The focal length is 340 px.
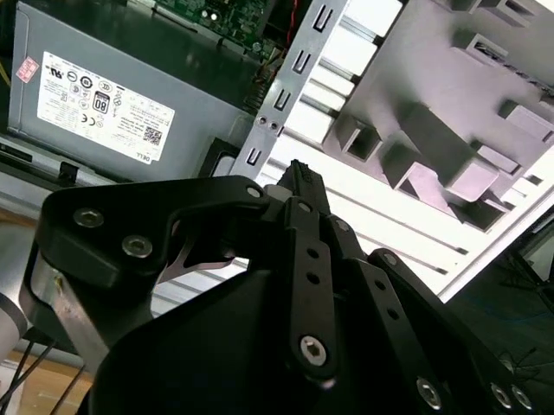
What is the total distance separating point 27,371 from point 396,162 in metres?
0.56

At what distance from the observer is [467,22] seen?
304mm

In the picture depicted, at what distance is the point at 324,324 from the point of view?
73mm

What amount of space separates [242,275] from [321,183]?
0.08 meters

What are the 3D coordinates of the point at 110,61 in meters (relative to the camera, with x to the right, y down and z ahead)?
(-0.094, -0.081, 0.192)

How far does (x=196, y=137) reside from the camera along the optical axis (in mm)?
213

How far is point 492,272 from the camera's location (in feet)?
4.95

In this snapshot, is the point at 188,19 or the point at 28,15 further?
the point at 188,19

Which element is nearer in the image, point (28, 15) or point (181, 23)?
point (28, 15)

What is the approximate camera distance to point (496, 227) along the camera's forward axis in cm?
42.7

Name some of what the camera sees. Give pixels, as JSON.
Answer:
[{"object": "grey power supply", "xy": [203, 73]}]

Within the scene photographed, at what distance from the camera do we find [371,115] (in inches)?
13.89

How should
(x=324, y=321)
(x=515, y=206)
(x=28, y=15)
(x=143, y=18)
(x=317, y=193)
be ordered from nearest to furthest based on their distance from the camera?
(x=324, y=321), (x=317, y=193), (x=28, y=15), (x=143, y=18), (x=515, y=206)

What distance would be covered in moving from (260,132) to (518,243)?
58.74 inches

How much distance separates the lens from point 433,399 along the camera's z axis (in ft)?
0.21

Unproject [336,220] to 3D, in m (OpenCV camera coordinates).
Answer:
(0.023, 0.006, 0.131)

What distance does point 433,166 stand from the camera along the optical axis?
268 mm

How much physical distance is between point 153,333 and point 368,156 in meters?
0.30
